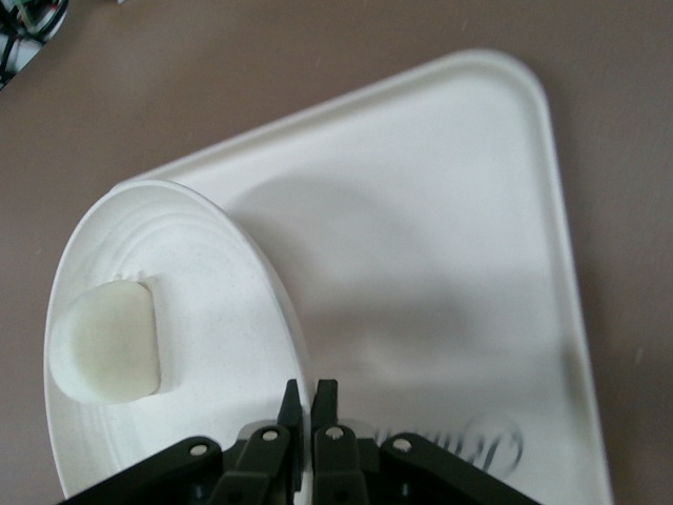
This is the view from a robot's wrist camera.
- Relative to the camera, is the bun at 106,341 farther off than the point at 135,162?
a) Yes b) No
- b
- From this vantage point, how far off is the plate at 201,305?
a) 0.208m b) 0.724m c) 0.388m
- a
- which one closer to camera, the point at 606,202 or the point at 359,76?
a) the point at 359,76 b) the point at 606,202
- b
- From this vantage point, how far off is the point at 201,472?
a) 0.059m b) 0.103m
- b
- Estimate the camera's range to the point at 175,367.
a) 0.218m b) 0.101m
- a
